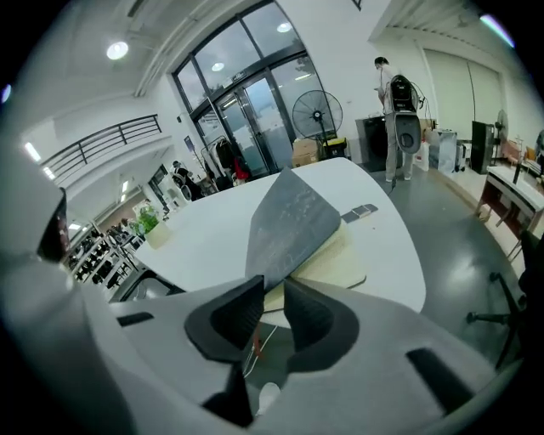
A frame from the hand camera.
depth reading for the spot at pixel (363,149) (m): 1.84
more distant: the spot at pixel (327,120) or the spot at pixel (195,167): spot at pixel (195,167)
camera range to the spot at pixel (183,243) (m): 0.39
